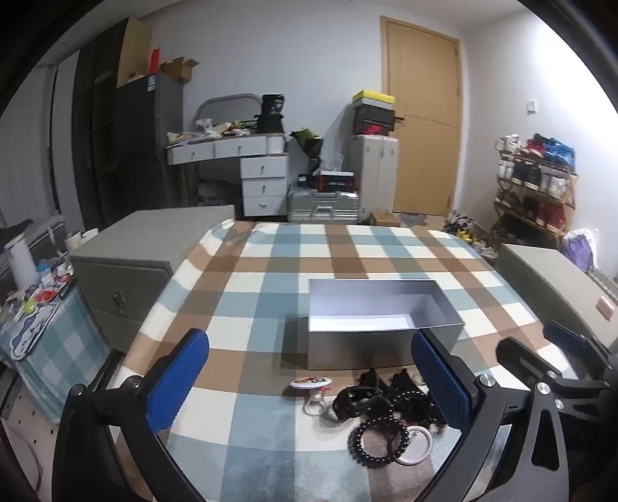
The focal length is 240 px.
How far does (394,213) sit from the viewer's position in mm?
2286

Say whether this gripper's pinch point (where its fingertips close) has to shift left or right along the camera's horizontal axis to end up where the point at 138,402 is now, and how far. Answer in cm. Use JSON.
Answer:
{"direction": "left", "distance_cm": 5.4}

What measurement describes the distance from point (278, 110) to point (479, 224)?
6.760 ft

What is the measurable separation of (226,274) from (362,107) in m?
1.71

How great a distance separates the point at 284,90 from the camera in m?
1.69

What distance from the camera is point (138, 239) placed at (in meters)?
0.46

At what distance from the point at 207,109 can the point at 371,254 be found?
2.08 meters

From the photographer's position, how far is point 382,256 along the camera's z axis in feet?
1.66

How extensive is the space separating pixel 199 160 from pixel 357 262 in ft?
5.31

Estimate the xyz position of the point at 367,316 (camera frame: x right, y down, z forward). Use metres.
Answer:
(0.084, 0.075, 0.332)

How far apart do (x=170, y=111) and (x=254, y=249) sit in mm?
1907

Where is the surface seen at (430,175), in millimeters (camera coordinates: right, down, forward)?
(1236, -907, 2101)

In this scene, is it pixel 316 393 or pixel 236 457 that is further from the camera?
pixel 316 393

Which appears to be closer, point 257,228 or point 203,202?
point 257,228

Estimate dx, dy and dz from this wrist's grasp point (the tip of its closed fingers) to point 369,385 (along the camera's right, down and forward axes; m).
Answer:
(0.060, 0.088, 0.083)

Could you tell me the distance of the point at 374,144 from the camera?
1.51 m

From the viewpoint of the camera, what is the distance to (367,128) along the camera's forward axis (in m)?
1.56

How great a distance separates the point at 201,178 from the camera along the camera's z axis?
77.78 inches

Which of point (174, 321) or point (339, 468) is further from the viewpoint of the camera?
point (174, 321)

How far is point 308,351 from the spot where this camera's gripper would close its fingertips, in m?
0.12

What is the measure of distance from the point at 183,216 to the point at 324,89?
1852mm

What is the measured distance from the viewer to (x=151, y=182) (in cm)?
156.3

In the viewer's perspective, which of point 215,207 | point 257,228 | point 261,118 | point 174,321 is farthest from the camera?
point 261,118

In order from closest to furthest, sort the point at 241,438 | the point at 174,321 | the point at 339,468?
the point at 339,468, the point at 241,438, the point at 174,321

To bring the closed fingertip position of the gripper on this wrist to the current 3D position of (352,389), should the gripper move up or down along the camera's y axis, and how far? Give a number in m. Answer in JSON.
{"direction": "down", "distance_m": 0.075}

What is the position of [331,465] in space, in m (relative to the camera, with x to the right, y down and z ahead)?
(0.019, 0.179, 0.154)

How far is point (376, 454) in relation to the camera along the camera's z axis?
161mm
